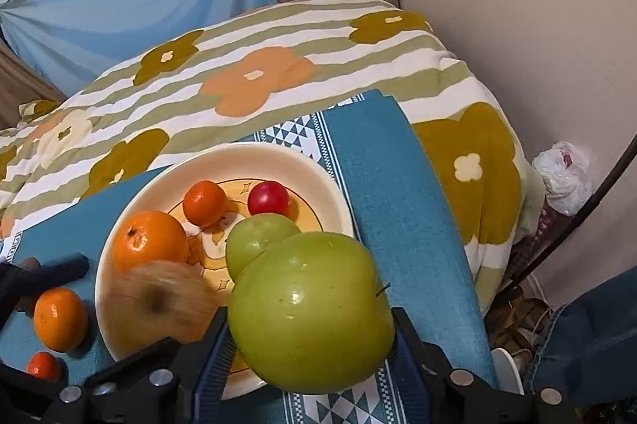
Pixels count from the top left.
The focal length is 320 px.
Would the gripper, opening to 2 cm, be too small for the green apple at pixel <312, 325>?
Yes
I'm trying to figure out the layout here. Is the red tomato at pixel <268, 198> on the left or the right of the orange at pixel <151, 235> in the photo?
right
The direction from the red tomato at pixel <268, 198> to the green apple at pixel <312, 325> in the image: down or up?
down
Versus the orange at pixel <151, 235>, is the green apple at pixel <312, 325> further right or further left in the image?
right
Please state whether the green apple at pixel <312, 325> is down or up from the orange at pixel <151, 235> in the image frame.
down
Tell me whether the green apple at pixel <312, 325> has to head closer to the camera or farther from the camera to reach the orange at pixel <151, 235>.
farther
